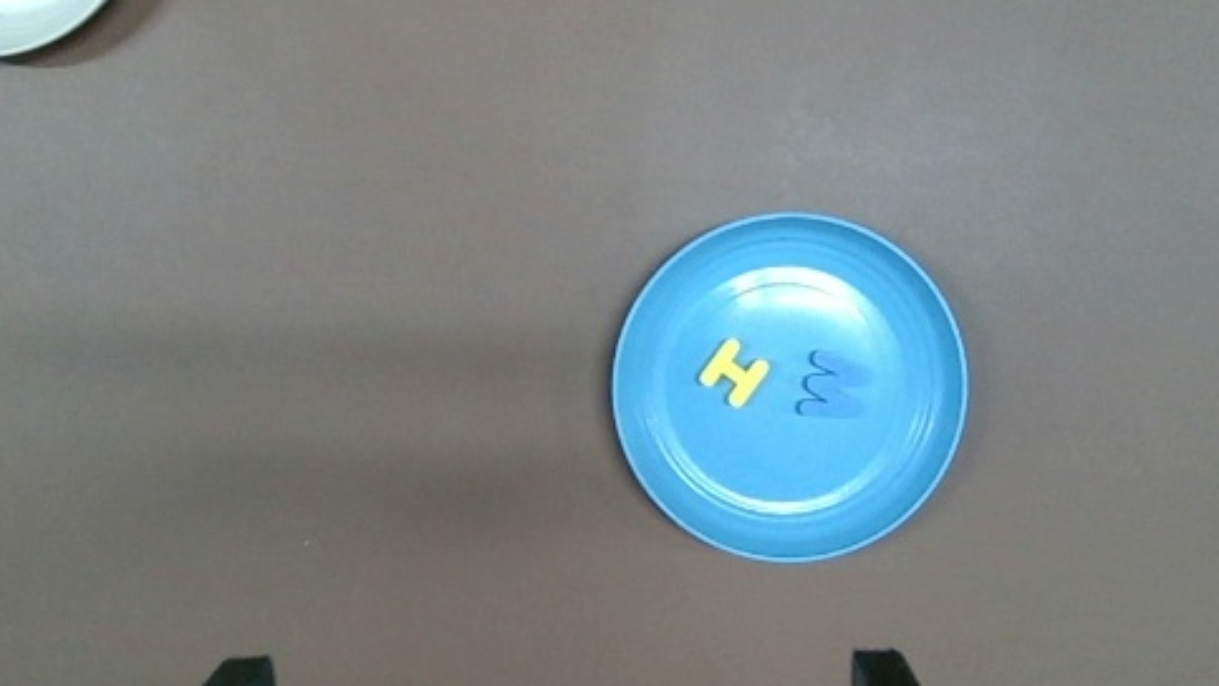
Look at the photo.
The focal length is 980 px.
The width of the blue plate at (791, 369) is 19.7 centimeters.
